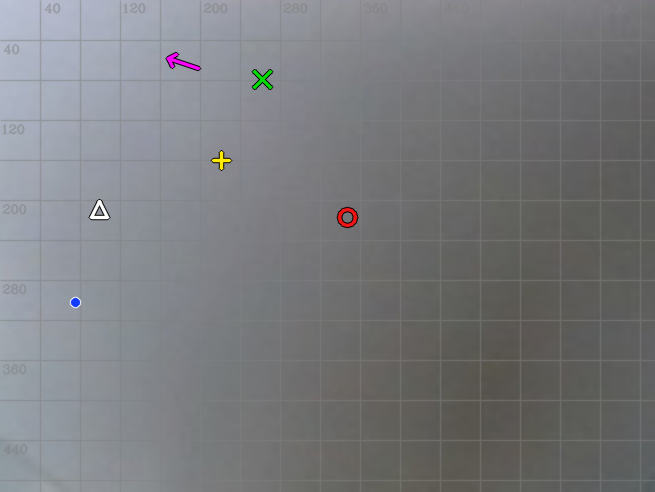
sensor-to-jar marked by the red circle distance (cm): 4
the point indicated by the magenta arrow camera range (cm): 4
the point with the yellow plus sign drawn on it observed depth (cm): 4
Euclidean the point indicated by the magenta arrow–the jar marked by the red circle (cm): 1
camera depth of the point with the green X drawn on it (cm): 4
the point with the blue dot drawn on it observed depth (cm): 5
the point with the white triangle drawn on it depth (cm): 4
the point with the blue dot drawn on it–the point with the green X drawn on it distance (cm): 2
